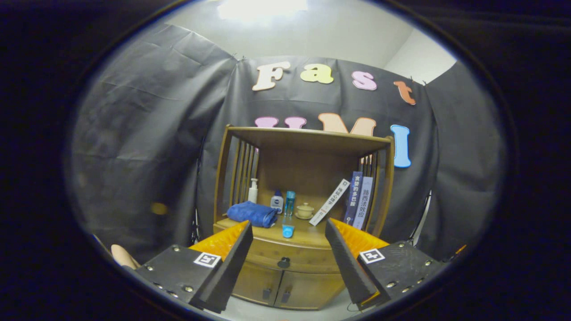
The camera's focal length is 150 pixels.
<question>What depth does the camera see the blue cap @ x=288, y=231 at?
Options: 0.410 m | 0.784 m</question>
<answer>0.410 m</answer>
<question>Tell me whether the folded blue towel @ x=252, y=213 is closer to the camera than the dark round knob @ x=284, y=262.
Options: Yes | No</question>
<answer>No</answer>
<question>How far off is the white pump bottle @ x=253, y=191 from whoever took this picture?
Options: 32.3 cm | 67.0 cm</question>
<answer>67.0 cm</answer>
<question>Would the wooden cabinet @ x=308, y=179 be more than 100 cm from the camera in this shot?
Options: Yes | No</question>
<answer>No</answer>
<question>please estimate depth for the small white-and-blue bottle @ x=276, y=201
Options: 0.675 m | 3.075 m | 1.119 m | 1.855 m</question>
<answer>0.675 m</answer>
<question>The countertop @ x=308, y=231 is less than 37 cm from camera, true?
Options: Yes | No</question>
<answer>No</answer>
